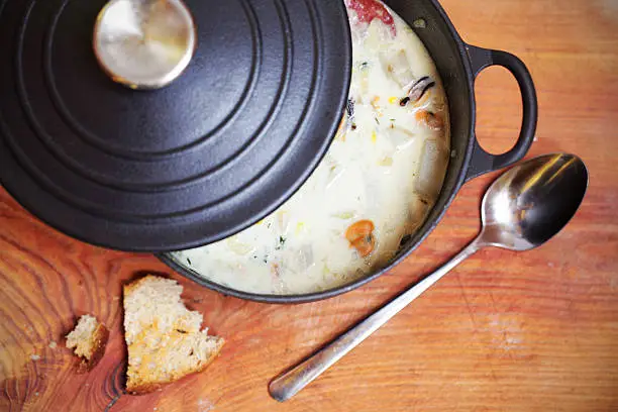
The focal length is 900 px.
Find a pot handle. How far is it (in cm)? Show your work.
Location: (528, 110)
Edges: (502, 168), (506, 53)
Size in pixels = sqrt((506 - 502)**2 + (168 - 53)**2) = 115 px
Actual size ~ 6.4 cm
Distance = focal length * actual size / size in pixels = 900 * 6.4 / 115 = 50.1 cm
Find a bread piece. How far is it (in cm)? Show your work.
Location: (163, 335)
Edges: (149, 275), (173, 381)
Size in pixels = sqrt((173 - 149)**2 + (381 - 275)**2) = 109 px
Actual size ~ 6.4 cm
Distance = focal length * actual size / size in pixels = 900 * 6.4 / 109 = 52.8 cm
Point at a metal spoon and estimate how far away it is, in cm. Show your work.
Location: (505, 226)
Edges: (272, 396), (584, 166)
Size in pixels = sqrt((584 - 272)**2 + (396 - 166)**2) = 388 px
Actual size ~ 23.8 cm
Distance = focal length * actual size / size in pixels = 900 * 23.8 / 388 = 55.2 cm
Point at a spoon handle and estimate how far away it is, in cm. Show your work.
Location: (357, 333)
Edges: (273, 396), (481, 242)
Size in pixels = sqrt((481 - 273)**2 + (396 - 242)**2) = 259 px
Actual size ~ 15.3 cm
Distance = focal length * actual size / size in pixels = 900 * 15.3 / 259 = 53.2 cm
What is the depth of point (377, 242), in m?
0.532
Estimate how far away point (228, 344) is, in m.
0.538
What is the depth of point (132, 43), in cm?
41.2
